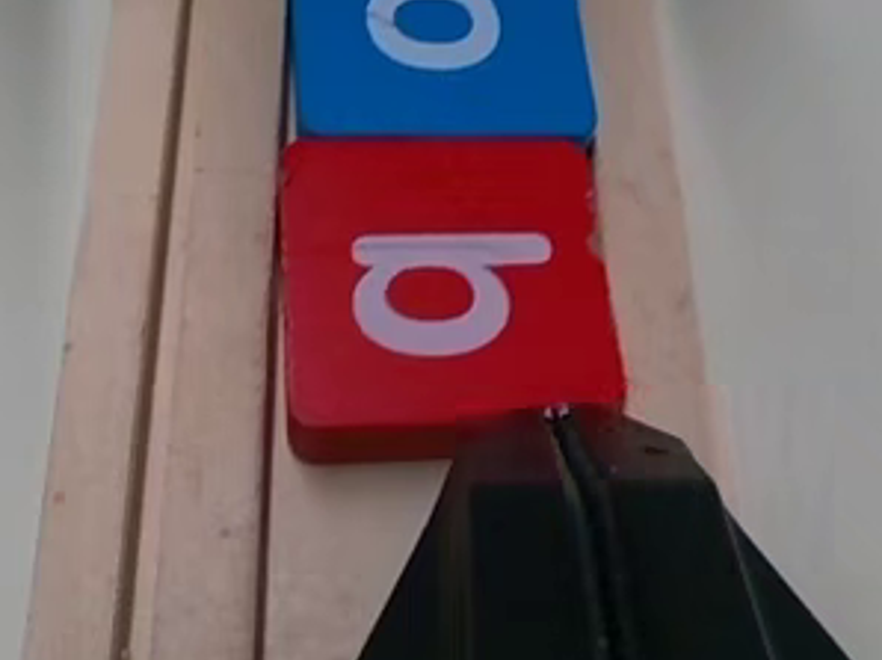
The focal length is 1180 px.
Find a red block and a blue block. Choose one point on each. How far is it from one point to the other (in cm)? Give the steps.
Red block: at (445, 279), depth: about 9.8 cm
Blue block: at (433, 19), depth: about 11.0 cm
Offset across the image: about 2.5 cm
Depth offset = 11.0 - 9.8 = 1.2 cm
Straight-line distance = sqrt(offset across the image^2 + depth offset^2) = sqrt(2.5^2 + 1.2^2) = 2.8 cm
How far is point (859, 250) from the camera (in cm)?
13.0
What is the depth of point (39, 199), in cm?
12.2
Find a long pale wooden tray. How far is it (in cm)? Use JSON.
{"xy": [214, 575], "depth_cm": 9.1}
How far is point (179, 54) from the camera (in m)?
0.112
